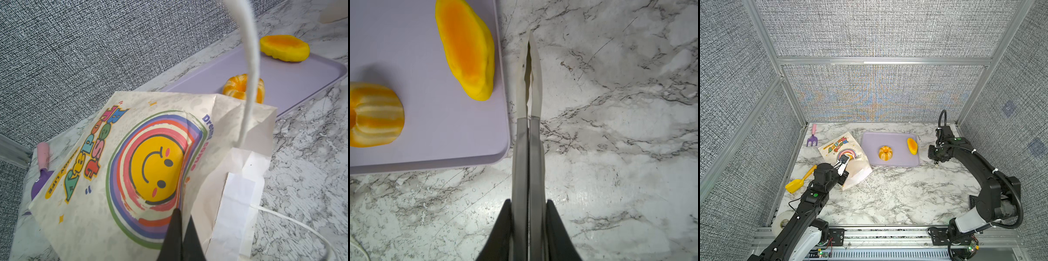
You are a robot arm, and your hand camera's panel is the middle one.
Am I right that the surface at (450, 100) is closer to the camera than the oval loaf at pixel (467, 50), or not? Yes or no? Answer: no
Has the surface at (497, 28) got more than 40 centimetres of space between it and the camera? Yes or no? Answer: no
